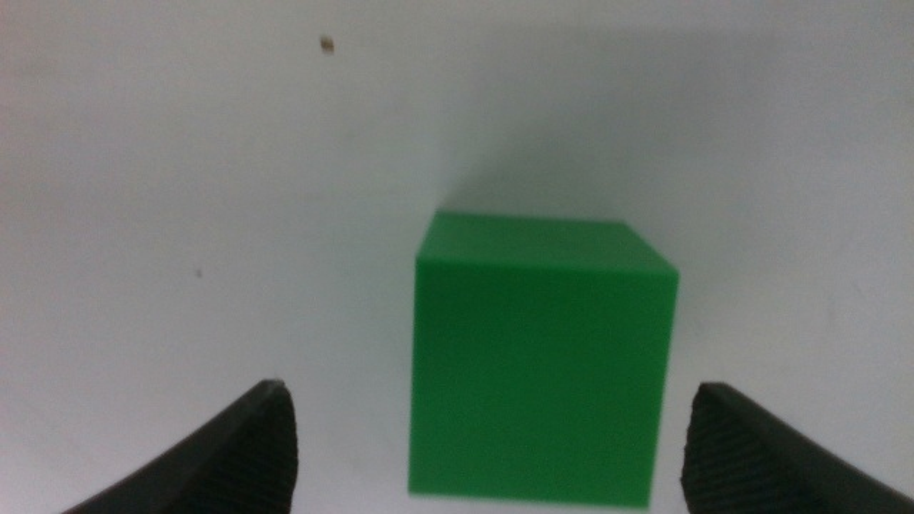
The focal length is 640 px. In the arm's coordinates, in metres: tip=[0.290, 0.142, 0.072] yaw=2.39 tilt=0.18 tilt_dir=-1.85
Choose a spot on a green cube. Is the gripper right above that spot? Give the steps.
Green cube: at (543, 356)
Spot straight below the gripper: (494, 413)
Error right in the picture ≈ 0.009 m
Error up in the picture ≈ 0.011 m
Picture right, in the arm's axes = (cos(yaw), sin(yaw)) = (cos(2.39), sin(2.39)) = (-0.731, 0.683)
Picture up, in the arm's axes = (-sin(yaw), cos(yaw)) = (-0.683, -0.731)
Move = error right * picture right + error up * picture up = 0.009 * (-0.731, 0.683) + 0.011 * (-0.683, -0.731) = (-0.014, -0.002) m
Target = tip + move = (0.290, 0.142) + (-0.014, -0.002) = (0.276, 0.140) m
Distance to move = sqrt((-0.014)^2 + (-0.002)^2) = 0.014 m
Lined up (within 0.02 m)? 0.014 < 0.02, so yes
